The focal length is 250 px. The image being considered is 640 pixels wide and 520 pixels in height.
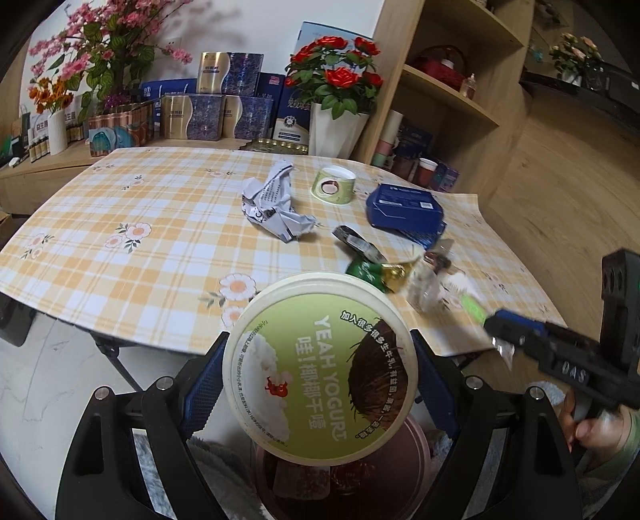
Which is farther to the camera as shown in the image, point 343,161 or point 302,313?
point 343,161

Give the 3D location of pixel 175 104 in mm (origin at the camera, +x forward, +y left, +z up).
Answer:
(593, 481, 545)

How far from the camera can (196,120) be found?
0.65 metres

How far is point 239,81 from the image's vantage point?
61.2 centimetres

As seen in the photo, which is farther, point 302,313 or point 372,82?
point 372,82

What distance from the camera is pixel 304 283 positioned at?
0.305 ft

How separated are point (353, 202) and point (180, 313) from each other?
381mm

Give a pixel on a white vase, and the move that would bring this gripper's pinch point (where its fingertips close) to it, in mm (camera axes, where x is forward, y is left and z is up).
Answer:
(335, 131), offset (479, -47, 409)

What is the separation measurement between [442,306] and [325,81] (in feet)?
1.90

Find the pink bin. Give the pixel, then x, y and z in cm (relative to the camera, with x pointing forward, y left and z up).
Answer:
(407, 451), at (30.0, -14.7, -30.5)

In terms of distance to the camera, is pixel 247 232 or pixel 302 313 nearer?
pixel 302 313

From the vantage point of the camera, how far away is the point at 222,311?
0.716 ft

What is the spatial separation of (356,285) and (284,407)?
0.06 meters

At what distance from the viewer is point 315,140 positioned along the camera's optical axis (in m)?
0.65

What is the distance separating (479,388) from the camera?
0.206ft

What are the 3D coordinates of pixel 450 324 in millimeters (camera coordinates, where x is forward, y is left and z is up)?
(280, -171, -75)

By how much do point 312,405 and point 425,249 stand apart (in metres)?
0.38

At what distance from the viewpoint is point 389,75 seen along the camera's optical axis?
50.9cm

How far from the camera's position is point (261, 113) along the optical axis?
70.9cm
